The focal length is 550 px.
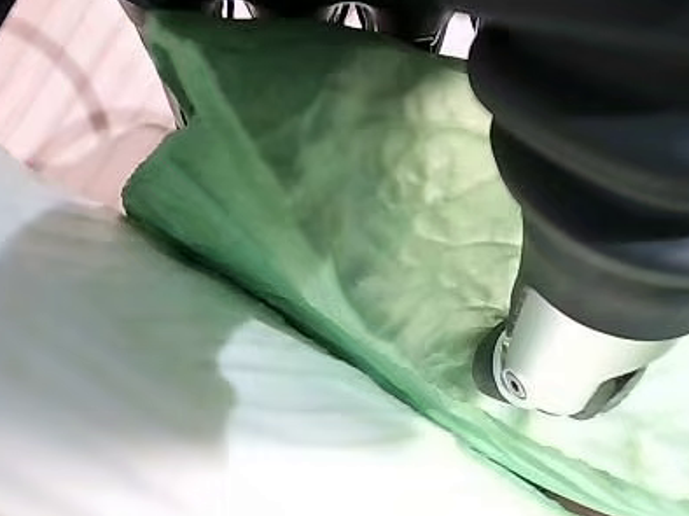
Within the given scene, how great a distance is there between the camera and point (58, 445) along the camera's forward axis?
0.11 meters

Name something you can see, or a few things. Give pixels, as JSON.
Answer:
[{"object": "green leaf", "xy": [359, 219]}]

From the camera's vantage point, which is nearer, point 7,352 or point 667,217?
point 667,217

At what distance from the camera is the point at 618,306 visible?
0.237ft

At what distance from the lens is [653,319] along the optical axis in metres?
0.07

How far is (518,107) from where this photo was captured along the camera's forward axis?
0.06 m

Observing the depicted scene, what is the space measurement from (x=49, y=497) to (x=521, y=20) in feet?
0.38

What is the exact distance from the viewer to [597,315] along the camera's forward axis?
0.07m

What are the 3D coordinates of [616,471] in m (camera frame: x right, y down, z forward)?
(0.059, 0.046, 0.114)

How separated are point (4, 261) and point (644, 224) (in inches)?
5.22

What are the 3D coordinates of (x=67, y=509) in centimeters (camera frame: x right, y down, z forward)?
(-5.5, 5.0, 10.5)

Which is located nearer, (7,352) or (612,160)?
(612,160)

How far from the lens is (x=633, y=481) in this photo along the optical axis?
0.12 m

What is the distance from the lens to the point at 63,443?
0.366 ft

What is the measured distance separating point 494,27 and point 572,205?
22 mm

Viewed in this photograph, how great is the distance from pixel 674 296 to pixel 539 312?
0.055ft

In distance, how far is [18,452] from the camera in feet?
0.36
